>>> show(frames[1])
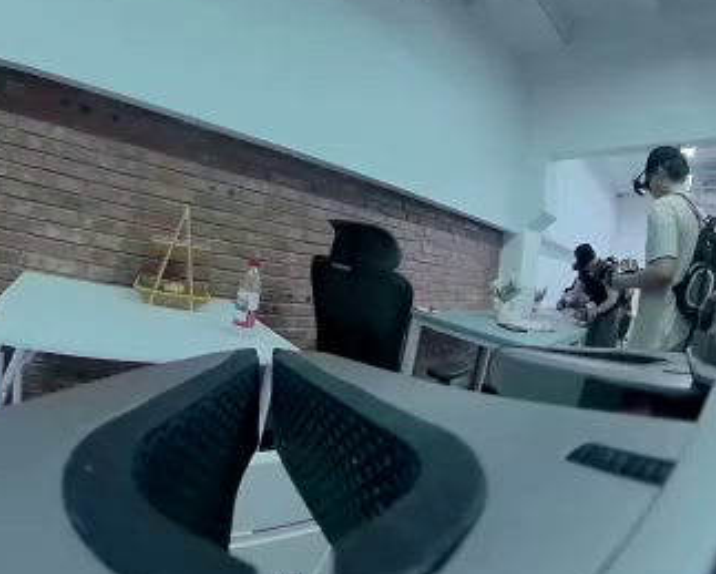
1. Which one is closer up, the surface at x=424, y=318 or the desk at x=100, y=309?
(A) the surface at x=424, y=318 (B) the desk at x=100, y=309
B
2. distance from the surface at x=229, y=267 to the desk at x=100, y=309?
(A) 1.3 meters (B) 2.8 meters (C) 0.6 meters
C
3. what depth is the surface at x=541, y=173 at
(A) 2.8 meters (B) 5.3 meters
A
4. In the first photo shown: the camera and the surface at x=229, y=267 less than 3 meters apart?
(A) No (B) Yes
B
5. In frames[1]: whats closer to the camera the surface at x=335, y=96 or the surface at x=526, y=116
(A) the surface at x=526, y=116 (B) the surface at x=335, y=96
B
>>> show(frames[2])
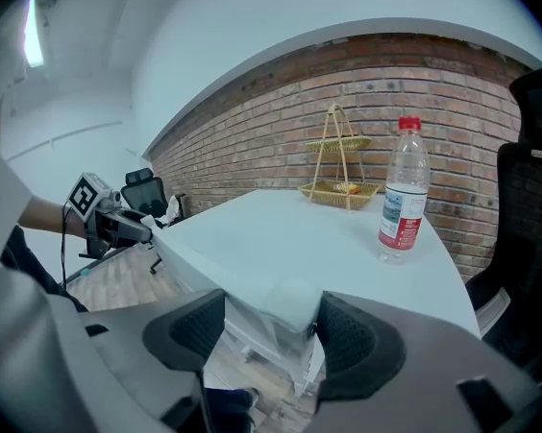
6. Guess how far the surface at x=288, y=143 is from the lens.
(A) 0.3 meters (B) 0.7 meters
B
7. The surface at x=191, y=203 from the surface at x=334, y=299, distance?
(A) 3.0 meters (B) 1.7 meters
B
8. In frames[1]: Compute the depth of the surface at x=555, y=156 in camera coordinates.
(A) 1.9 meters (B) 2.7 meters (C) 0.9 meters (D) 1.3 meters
B
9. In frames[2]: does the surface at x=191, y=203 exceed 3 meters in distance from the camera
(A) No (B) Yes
A
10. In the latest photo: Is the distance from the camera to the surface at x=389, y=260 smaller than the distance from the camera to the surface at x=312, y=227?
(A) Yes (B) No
A
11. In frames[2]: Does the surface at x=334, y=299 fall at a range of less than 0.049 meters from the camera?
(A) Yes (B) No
B
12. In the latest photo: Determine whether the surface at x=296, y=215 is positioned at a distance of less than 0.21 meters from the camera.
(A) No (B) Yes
A
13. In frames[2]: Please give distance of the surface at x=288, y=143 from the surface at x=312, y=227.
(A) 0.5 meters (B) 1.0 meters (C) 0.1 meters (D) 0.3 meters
A
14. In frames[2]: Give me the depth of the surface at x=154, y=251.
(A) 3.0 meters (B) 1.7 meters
B
